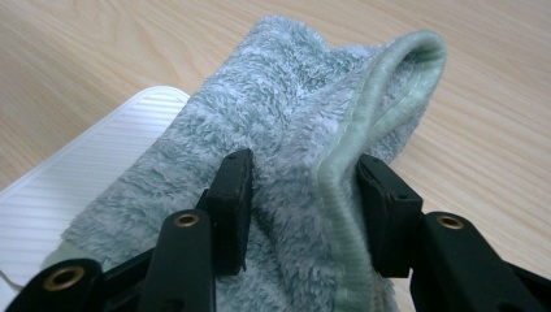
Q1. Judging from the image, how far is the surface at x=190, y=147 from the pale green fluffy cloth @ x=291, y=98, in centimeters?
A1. 5.1

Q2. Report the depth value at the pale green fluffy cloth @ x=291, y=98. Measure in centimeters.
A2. 12.6

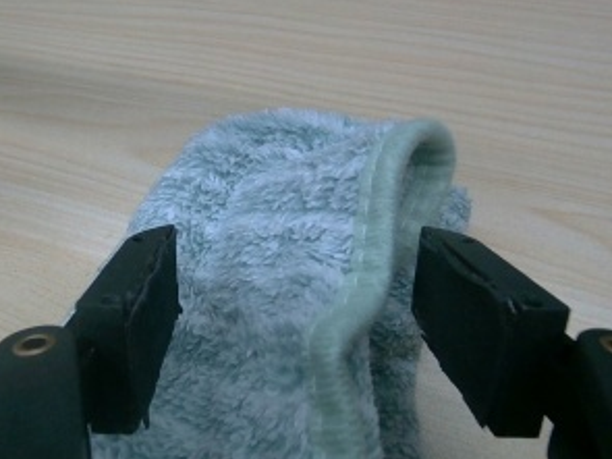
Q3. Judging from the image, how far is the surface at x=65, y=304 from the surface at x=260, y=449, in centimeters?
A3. 9.0

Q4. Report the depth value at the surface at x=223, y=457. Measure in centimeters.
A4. 8.9

